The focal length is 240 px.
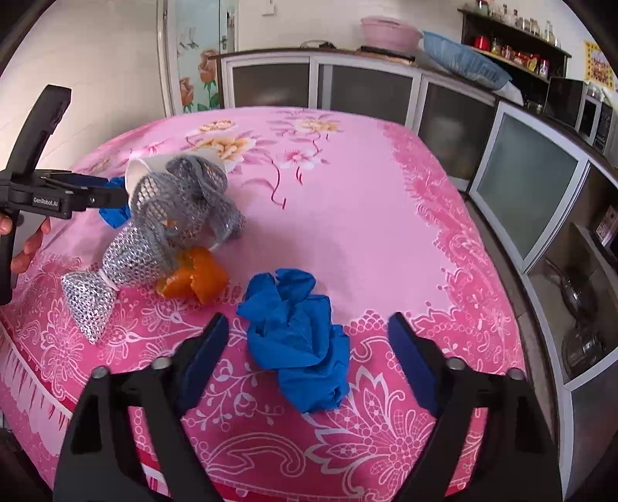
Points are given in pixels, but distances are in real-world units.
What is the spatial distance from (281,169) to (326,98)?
2.914 feet

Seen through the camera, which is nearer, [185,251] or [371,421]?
[371,421]

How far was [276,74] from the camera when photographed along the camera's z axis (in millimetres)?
857

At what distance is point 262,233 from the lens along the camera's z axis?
0.647 feet

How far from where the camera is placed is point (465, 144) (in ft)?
3.248

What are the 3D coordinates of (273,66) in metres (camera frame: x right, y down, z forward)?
(-0.161, -0.830, 0.825)

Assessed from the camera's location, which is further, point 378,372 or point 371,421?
point 378,372

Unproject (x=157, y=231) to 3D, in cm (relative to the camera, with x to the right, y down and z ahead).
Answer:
(-9.3, -1.2, 12.5)

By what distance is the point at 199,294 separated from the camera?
0.396 ft

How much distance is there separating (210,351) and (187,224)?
0.244 feet

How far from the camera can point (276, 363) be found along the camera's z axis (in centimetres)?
10.2

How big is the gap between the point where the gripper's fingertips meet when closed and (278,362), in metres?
0.035

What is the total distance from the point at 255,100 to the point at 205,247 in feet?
3.648

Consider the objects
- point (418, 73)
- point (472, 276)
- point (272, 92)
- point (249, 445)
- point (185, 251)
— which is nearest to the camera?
point (249, 445)

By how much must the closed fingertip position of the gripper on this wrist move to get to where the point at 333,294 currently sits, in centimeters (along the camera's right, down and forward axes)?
(1.5, -0.8, 2.7)

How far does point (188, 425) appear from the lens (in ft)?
0.289

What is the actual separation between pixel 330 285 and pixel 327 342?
0.194 ft

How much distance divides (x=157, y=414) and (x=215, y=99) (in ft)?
8.081

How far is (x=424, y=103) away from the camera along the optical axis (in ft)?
2.878

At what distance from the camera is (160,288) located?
0.427 feet

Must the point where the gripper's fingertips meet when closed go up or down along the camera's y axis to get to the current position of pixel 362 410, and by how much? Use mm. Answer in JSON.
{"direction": "down", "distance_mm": 47}

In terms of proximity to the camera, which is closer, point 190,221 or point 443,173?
point 190,221

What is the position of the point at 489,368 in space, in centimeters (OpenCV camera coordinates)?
(12.3, 8.0, 11.2)

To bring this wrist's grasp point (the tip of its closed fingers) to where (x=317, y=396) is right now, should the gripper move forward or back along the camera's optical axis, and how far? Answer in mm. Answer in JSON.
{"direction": "back", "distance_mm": 33}

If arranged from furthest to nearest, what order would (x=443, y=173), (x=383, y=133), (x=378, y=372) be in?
(x=383, y=133) > (x=443, y=173) > (x=378, y=372)

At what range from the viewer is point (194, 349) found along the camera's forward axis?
78 mm

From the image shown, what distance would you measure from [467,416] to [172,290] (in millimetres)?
153
